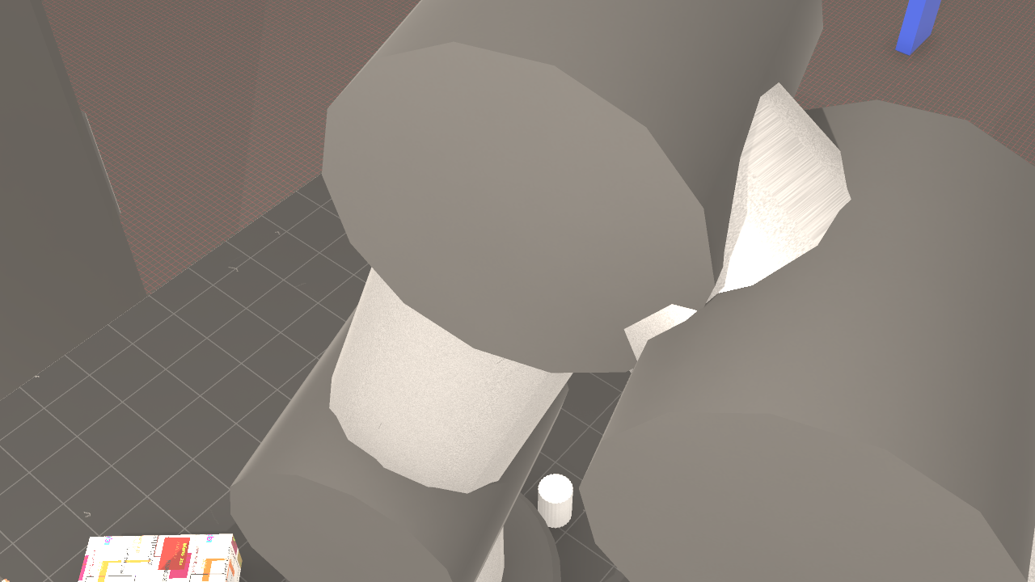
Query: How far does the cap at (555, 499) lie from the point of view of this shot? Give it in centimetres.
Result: 59.1 cm
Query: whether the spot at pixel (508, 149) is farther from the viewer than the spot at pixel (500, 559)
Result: no
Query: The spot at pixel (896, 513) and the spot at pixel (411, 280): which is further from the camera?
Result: the spot at pixel (411, 280)
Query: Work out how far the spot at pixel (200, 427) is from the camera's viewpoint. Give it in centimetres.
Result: 65.4 cm
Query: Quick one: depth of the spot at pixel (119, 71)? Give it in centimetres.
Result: 228.1 cm
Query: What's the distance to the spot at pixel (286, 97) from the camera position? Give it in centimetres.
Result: 222.1 cm
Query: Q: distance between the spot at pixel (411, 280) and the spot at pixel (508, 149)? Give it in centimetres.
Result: 6.1 cm
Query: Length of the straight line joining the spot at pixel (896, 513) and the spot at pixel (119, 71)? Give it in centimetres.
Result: 227.8 cm
